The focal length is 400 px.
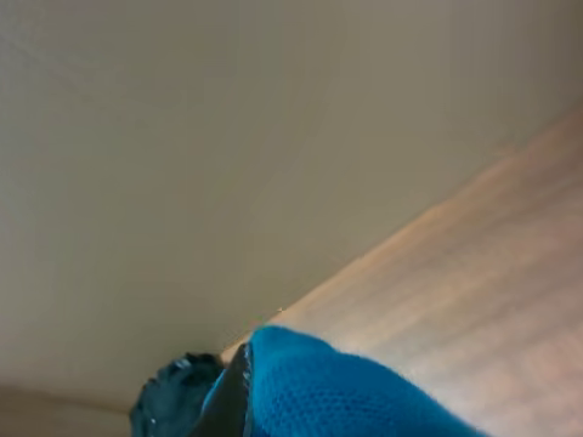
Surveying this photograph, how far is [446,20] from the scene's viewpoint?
1.526ft

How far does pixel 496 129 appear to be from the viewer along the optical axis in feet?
1.984

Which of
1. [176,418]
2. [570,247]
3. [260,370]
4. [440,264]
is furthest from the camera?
[176,418]

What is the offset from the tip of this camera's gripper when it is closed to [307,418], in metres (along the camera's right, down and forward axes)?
(0.006, -0.004, -0.035)

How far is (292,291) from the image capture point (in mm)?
813

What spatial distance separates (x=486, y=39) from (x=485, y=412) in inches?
18.41

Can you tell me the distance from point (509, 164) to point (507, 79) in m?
0.144

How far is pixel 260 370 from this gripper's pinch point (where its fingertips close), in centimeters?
2.0

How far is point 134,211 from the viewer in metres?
0.584

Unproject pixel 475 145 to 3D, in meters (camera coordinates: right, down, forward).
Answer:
(0.286, -0.114, 0.621)

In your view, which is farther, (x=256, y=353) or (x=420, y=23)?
(x=420, y=23)

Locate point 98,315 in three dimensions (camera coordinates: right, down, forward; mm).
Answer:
(-375, 188, 751)

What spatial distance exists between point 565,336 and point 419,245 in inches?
9.86

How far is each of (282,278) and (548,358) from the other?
0.444 meters

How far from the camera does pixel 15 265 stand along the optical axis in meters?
0.617

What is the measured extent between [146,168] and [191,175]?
62 mm

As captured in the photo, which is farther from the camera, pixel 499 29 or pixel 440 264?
pixel 440 264

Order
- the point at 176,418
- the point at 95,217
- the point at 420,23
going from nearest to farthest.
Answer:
the point at 420,23 → the point at 95,217 → the point at 176,418

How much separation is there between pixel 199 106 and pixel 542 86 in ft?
1.569

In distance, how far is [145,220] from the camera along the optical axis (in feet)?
1.968

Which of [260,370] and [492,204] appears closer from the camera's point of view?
[260,370]

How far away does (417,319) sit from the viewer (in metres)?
0.625

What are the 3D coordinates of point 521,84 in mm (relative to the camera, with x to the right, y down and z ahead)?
(320, -187, 554)

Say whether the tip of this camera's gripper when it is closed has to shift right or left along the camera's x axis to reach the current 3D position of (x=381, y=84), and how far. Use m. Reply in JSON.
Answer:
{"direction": "right", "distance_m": 0.120}

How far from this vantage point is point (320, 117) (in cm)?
52.7

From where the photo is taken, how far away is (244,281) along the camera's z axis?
2.491 feet

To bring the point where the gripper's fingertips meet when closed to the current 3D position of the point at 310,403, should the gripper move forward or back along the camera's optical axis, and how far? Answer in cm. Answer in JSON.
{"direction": "back", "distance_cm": 3.1}
